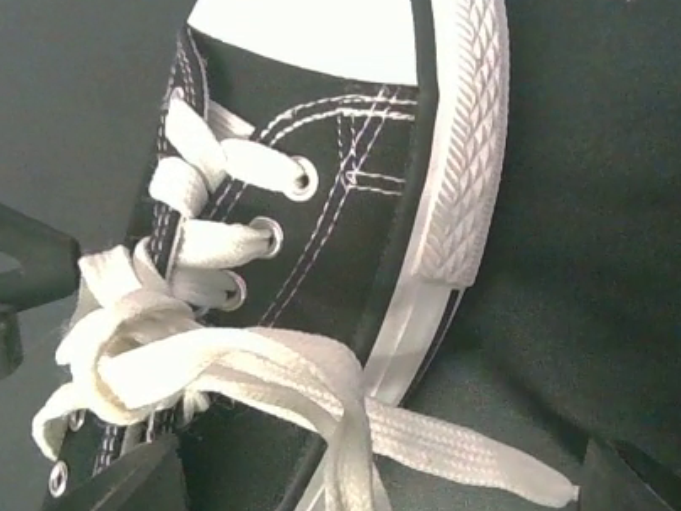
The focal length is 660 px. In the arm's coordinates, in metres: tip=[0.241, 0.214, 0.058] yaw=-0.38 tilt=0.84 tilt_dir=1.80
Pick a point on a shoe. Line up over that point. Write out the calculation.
Shoe: at (331, 139)
Going straight down, the gripper lands at: (484, 455)
Error right in the image ≈ -0.023 m
Error up in the image ≈ 0.062 m
Image right, in the arm's axes = (cos(yaw), sin(yaw)) = (cos(-0.38), sin(-0.38)) = (0.929, -0.371)
Image up, in the arm's axes = (-sin(yaw), cos(yaw)) = (0.371, 0.929)
Move = error right × image right + error up × image up = -0.023 × (0.929, -0.371) + 0.062 × (0.371, 0.929) = (0.002, 0.066) m
Goal = tip + move = (0.241, 0.214) + (0.002, 0.066) = (0.243, 0.280) m
Length of the move = √(0.002² + 0.066²) = 0.066 m
Lined up before moving (within 0.02 m)? 0.066 ≥ 0.02, so no
